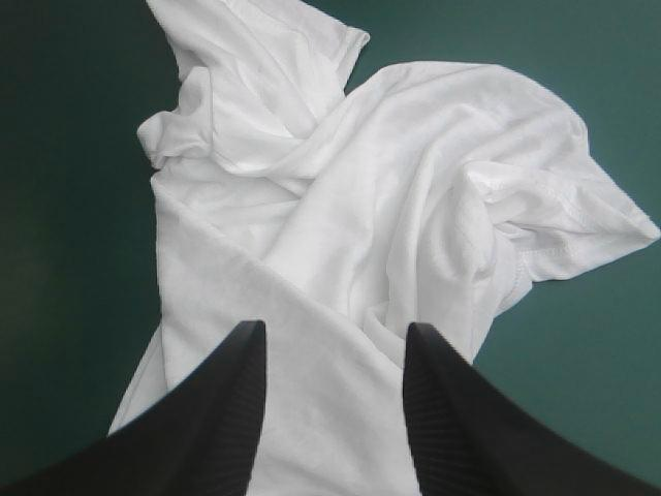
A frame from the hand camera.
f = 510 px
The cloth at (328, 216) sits 19 cm from the gripper's fingertips.
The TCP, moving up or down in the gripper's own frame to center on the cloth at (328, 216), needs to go 3 cm down.
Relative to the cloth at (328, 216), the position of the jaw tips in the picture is lower.
